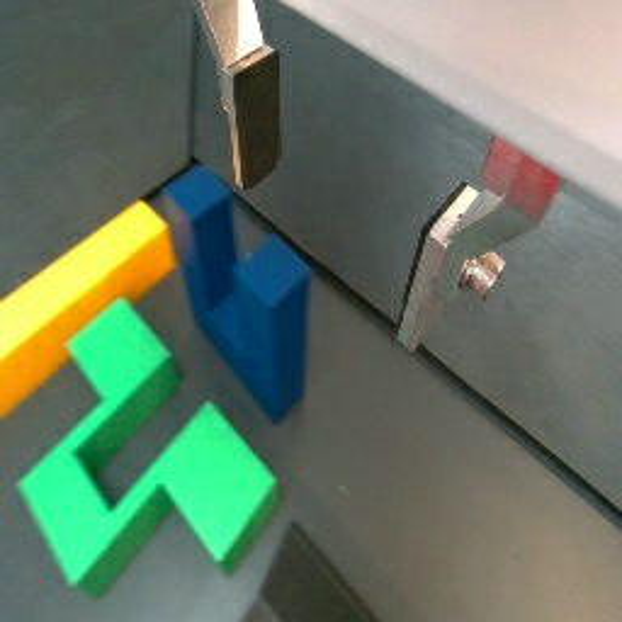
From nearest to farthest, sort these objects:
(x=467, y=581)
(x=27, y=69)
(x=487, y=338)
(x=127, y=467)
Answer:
(x=467, y=581) < (x=127, y=467) < (x=487, y=338) < (x=27, y=69)

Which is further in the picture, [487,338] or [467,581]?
[487,338]

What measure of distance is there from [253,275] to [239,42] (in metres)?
0.097

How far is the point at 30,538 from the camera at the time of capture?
9.10 inches

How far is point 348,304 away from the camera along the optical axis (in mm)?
325

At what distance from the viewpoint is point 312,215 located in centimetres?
34.2

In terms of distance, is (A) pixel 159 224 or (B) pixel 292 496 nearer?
(B) pixel 292 496

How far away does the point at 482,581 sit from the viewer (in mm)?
226

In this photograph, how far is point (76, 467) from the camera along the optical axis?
222mm

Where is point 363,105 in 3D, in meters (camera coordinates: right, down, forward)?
(0.050, -0.131, 0.318)

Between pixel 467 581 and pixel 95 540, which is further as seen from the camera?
pixel 467 581

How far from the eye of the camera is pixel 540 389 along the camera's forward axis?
0.259 m

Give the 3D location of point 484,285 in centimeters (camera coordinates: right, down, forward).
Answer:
(5.4, -0.6, 11.3)

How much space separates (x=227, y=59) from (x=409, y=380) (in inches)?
8.85

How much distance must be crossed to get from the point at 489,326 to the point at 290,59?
24.6 centimetres

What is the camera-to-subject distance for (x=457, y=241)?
0.339ft

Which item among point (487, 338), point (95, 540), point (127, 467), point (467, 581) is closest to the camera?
point (95, 540)

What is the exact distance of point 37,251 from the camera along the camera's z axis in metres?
0.323

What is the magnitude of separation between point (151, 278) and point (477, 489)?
0.279m

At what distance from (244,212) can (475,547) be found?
11.22 inches

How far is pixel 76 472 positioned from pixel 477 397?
0.894 ft

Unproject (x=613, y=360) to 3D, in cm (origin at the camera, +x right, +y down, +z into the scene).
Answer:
(19.9, 2.3, 24.2)

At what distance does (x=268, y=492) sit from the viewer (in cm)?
22.1
